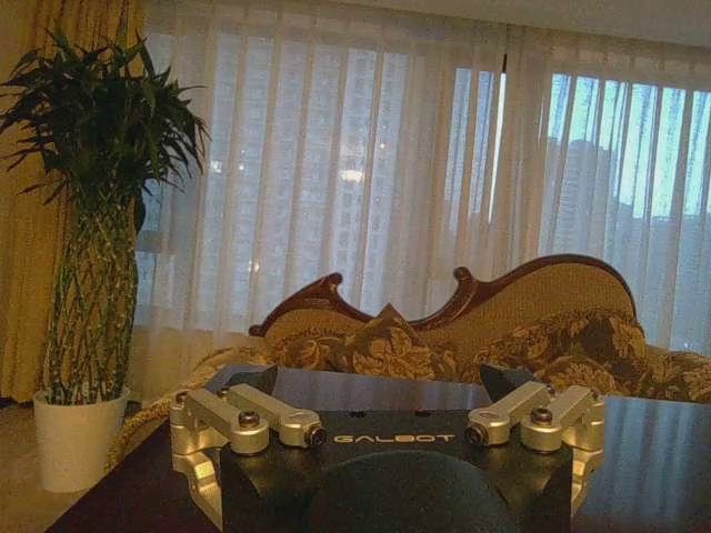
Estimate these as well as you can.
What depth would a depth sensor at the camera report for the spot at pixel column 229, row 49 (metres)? 2.43
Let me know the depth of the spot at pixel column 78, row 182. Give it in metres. 1.65
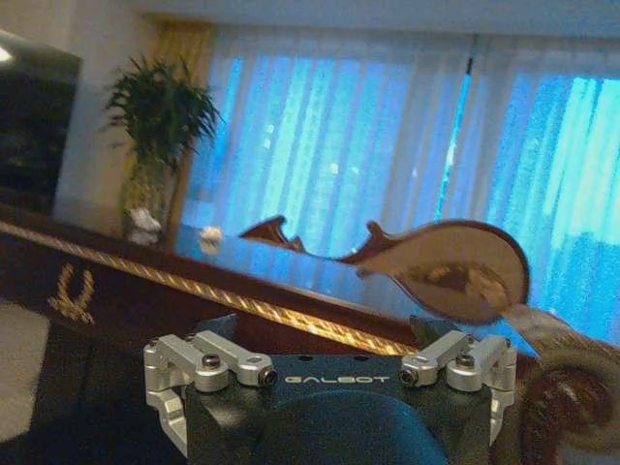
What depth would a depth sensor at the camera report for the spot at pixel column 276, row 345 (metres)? 0.45
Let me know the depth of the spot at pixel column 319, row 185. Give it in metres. 2.87
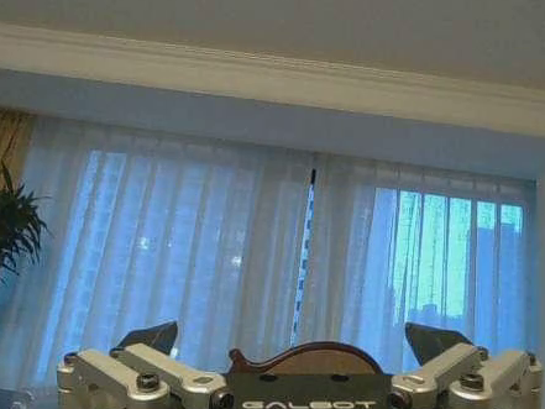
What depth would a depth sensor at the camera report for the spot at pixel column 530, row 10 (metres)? 1.96
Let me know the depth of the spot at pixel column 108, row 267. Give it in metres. 3.23
